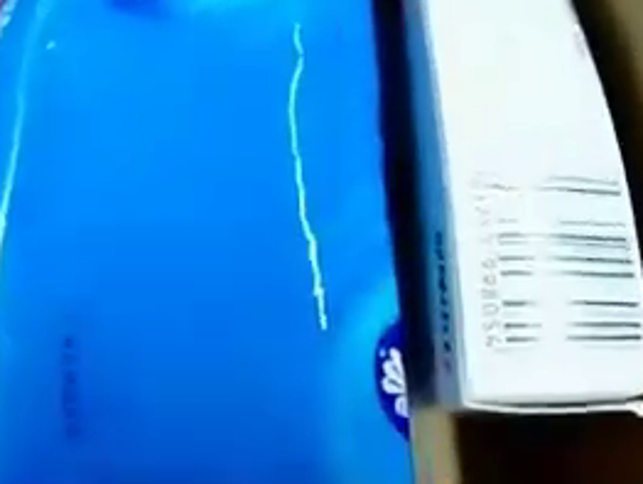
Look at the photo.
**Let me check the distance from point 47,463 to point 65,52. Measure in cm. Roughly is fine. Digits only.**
7

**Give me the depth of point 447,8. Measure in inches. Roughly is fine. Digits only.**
3

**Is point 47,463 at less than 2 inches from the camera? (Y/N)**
N

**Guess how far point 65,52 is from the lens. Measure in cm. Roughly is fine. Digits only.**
9

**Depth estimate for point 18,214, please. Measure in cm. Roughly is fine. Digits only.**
7

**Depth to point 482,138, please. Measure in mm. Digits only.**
69

